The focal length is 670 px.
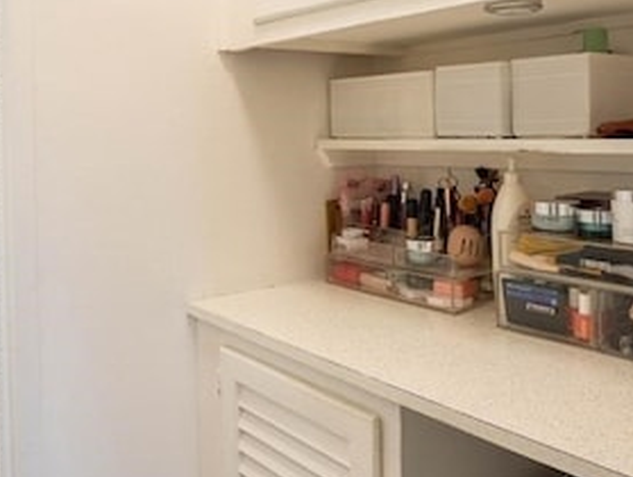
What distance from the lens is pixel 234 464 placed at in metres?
1.24

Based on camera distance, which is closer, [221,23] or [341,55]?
[221,23]

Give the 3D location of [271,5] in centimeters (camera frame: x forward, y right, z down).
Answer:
(116, -8, -42)

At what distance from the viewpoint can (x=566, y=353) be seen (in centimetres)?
109

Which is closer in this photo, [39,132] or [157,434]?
[39,132]

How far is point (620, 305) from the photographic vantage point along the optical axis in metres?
1.07

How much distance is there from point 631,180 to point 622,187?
18mm

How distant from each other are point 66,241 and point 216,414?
43cm

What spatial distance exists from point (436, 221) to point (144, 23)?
68cm

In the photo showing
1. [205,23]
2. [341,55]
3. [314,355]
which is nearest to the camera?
[314,355]

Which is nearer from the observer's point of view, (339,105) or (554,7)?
(554,7)

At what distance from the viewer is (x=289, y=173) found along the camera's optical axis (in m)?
1.41

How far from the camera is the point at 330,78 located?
4.77 ft

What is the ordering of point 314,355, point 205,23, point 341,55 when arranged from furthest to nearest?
point 341,55, point 205,23, point 314,355

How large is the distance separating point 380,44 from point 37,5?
2.33ft

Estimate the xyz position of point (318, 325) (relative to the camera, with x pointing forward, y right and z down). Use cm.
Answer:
(117, -1, 14)

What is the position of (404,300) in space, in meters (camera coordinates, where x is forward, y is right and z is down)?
(1.34, 0.16, 0.11)

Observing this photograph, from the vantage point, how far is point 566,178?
1316 mm

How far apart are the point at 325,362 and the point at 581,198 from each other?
0.52 m

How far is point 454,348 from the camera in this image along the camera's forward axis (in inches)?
42.9

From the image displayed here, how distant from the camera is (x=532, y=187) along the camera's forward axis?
54.0 inches

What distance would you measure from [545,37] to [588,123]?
10.6 inches

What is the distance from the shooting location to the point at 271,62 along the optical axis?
4.41 ft
